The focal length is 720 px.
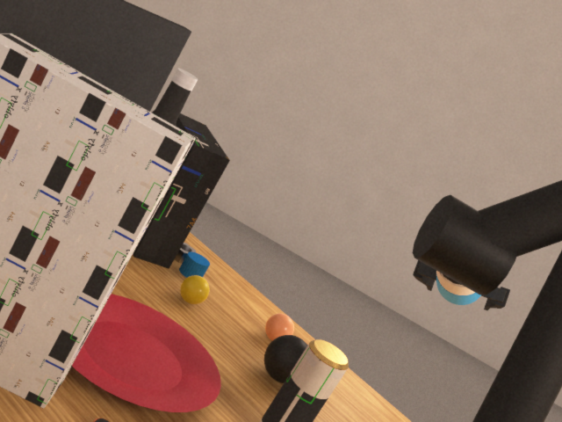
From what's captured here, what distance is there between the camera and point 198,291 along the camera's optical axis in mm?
1057

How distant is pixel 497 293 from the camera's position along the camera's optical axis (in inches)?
39.66

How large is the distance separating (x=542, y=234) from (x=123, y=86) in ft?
2.721

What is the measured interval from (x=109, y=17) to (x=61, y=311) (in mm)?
687

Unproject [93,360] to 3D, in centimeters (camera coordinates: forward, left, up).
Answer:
(81.5, 20.9, -16.6)

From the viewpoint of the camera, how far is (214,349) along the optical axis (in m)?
0.993

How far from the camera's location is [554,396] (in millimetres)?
769

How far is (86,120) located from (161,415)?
1.130 ft

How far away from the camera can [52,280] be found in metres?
0.672

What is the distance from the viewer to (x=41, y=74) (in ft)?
2.048

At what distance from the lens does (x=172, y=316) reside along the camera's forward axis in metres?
1.016

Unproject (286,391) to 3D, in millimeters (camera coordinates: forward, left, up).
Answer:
(834, -7, -208)

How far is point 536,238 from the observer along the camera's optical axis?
803 mm

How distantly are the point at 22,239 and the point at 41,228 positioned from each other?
21mm

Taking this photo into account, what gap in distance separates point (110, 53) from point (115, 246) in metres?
0.693

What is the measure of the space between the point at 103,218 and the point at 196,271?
1.667 feet

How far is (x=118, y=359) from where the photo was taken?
2.762 ft

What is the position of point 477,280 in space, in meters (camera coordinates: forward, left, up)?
(0.821, -0.225, -0.079)
